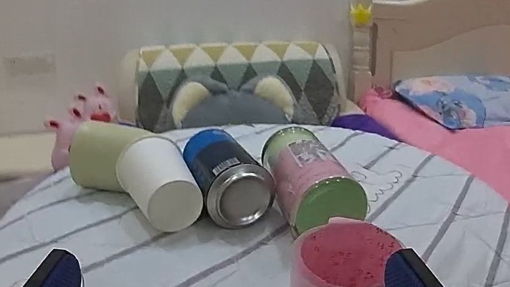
the white paper cup at (155,176) width (real):
5.6 centimetres.
more remote of the headboard and the pink-green can at (314,187):
The headboard.
distance from camera to the cushion at (304,64):
120.1 centimetres.
